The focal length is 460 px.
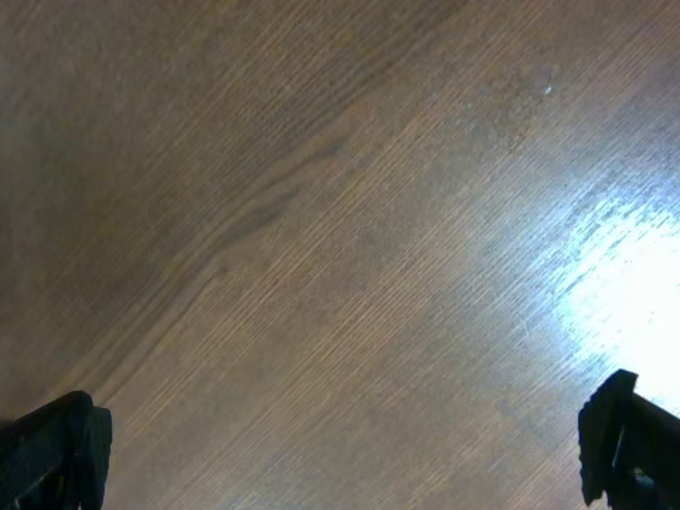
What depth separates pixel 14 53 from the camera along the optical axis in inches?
9.66

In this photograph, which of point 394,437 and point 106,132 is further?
point 394,437

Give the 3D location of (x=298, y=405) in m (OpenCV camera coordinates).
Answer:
(-0.025, 0.090, 0.274)

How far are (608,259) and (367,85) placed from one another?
0.170 meters

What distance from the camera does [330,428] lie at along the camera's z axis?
0.906 ft

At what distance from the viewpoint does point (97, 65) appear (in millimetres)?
248

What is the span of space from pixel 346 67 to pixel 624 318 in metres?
0.216

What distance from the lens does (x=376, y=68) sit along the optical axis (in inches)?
9.94

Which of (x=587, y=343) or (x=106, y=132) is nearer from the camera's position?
(x=106, y=132)

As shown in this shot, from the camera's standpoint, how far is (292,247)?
0.262 m

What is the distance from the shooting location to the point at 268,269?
0.263 meters

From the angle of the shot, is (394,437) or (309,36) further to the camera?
(394,437)

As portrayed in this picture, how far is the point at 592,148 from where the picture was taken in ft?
0.857

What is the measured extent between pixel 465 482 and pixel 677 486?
0.238m

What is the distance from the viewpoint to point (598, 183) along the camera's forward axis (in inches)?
10.38

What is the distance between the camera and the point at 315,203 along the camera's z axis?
10.23 inches

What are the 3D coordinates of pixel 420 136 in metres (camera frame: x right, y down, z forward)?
(0.044, -0.066, 0.257)

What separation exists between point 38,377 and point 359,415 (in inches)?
7.60

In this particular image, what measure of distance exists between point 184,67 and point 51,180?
0.099 metres

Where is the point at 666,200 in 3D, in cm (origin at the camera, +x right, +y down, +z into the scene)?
(18.5, -3.1, 26.6)

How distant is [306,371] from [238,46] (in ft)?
0.618
